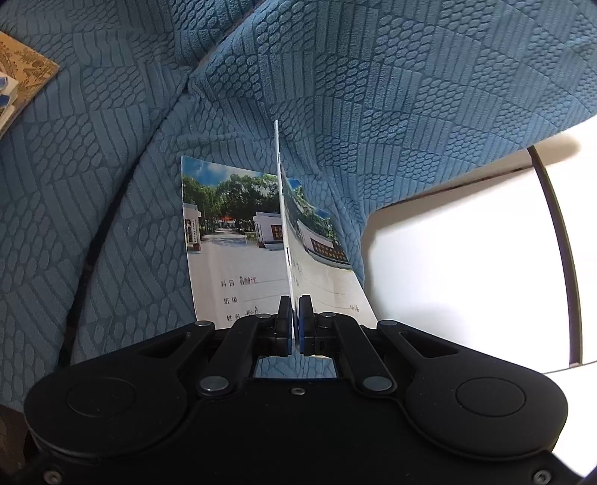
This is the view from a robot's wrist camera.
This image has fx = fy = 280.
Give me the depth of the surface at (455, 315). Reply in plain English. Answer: In this image, the depth of the surface at (455, 315) is roughly 38.1 cm.
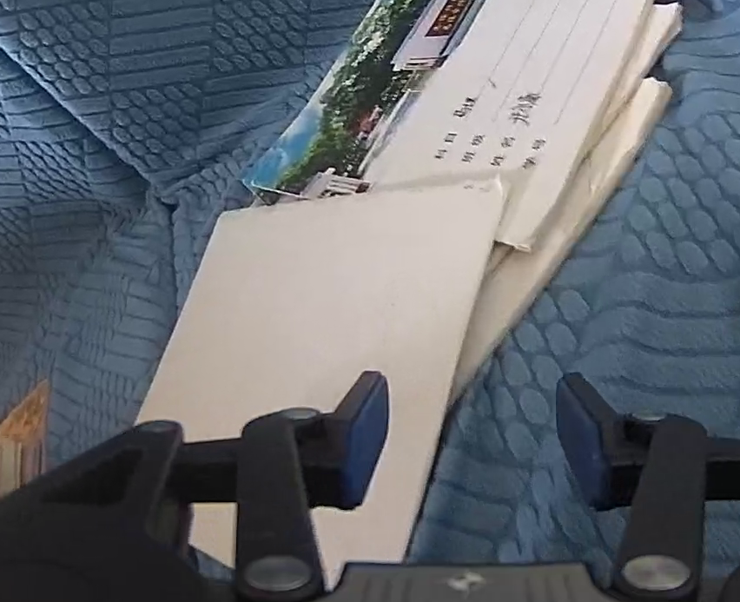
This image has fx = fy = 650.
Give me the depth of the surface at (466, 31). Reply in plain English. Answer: In this image, the depth of the surface at (466, 31) is roughly 28.1 cm.
